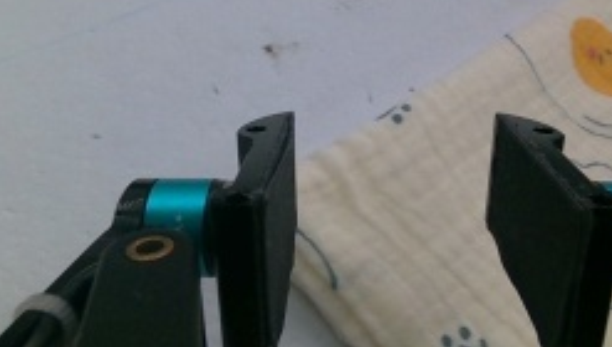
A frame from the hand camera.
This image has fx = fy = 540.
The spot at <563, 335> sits 7.6 cm from the camera.
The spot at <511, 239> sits 9.5 cm from the camera.
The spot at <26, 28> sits 17.9 cm from the camera.
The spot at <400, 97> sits 18.9 cm from the camera.
